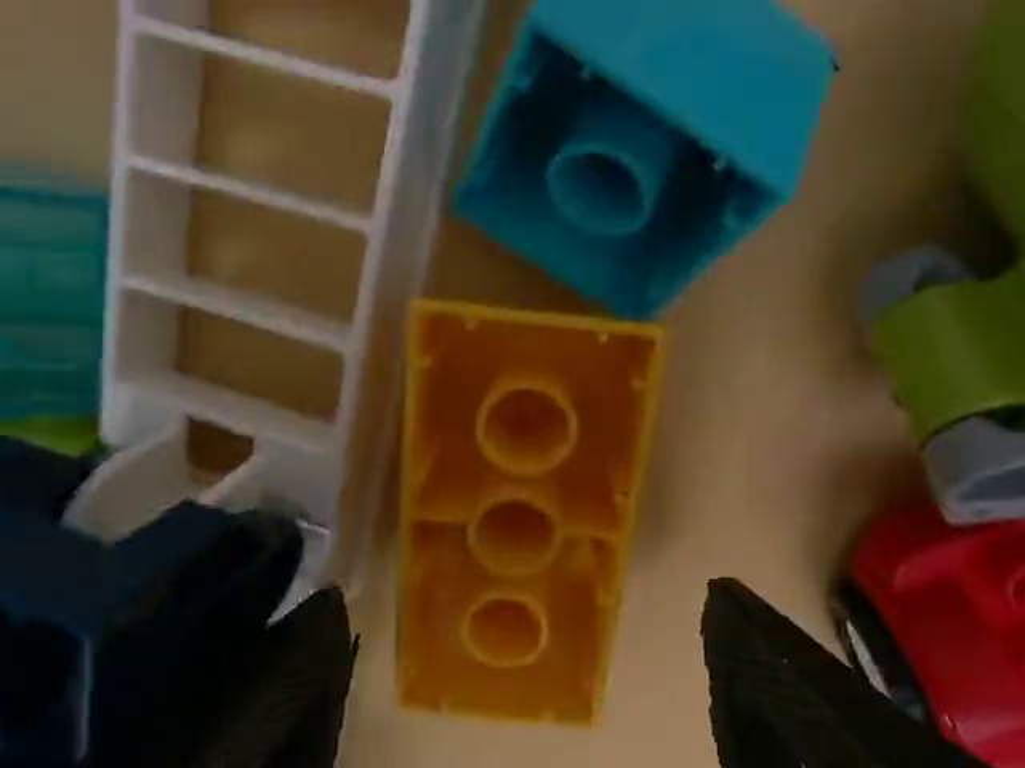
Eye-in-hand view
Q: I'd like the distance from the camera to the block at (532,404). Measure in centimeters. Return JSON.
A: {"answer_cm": 8.8}
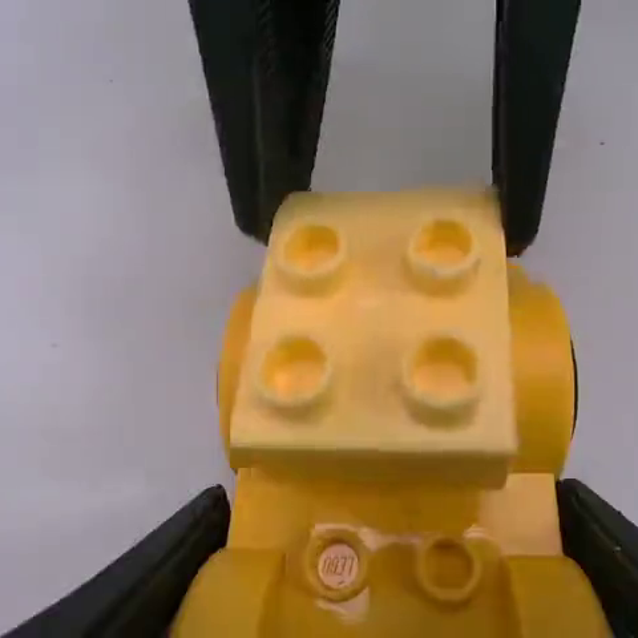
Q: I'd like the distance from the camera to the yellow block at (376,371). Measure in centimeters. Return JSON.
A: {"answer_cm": 6.8}
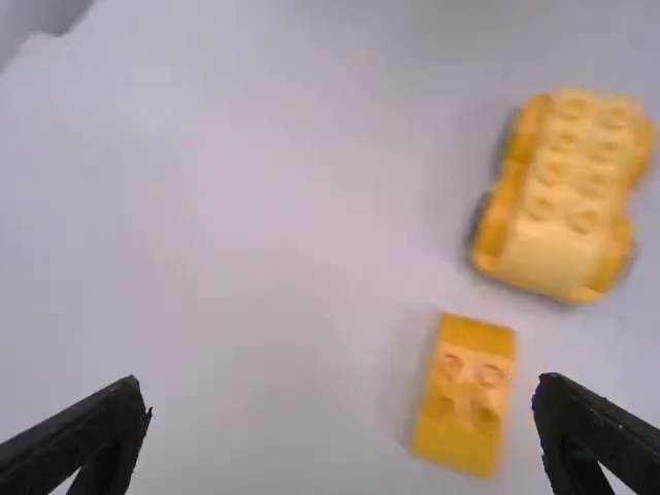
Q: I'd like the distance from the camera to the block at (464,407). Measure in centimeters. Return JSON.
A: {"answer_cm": 15.6}
